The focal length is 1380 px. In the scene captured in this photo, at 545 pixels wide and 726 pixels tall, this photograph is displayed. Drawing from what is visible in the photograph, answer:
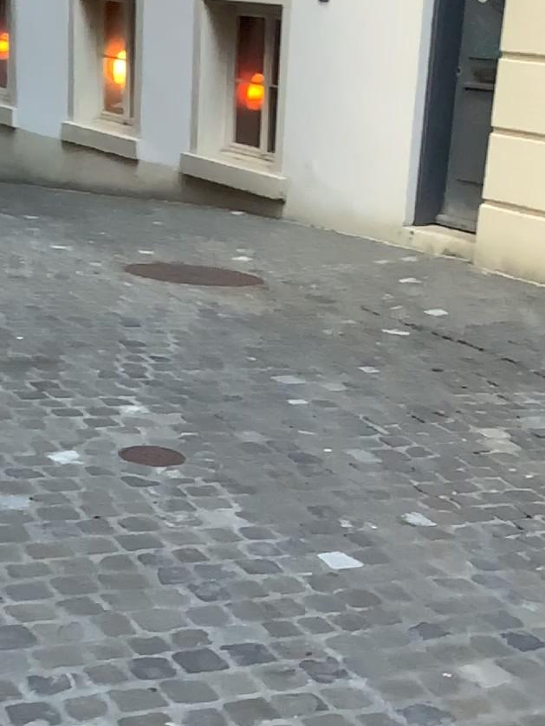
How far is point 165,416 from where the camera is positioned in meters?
4.17

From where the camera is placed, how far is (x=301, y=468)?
3891 mm

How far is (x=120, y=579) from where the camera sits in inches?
118

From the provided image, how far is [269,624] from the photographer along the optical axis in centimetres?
287

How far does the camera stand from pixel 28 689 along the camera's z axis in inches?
97.1

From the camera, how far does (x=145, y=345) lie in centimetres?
495

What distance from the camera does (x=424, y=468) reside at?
4041 mm
